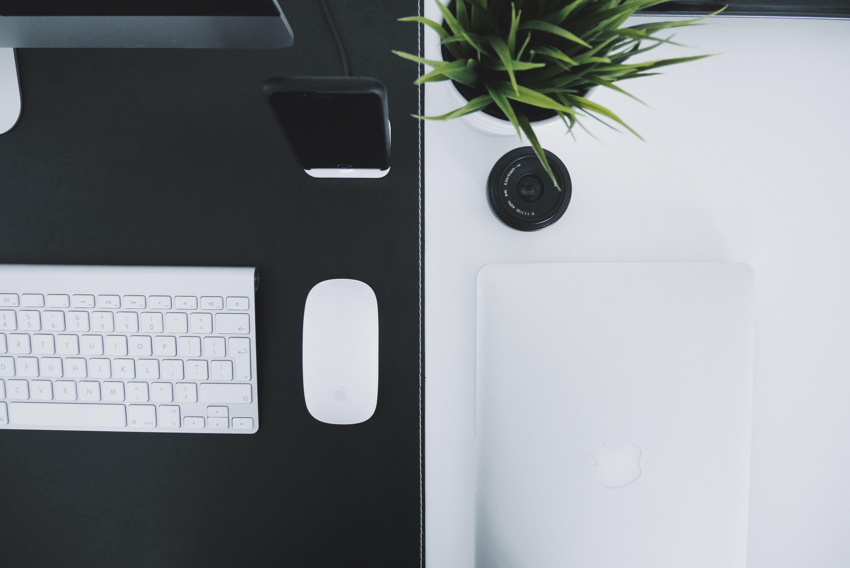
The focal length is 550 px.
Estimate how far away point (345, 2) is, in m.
0.447
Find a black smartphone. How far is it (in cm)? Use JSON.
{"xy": [334, 123], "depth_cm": 37.0}
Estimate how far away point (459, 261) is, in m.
0.455
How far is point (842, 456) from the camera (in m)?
0.481
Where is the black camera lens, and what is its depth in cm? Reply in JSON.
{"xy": [528, 189], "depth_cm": 43.7}
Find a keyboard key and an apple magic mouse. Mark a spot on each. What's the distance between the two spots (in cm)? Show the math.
Keyboard key: at (67, 414), depth: about 45.0 cm
Apple magic mouse: at (341, 351), depth: about 42.7 cm
Offset in the image plane: about 23.2 cm
Depth offset = 45.0 - 42.7 = 2.3 cm
Straight-line distance = sqrt(offset in the image plane^2 + depth offset^2) = sqrt(23.2^2 + 2.3^2) = 23.3 cm
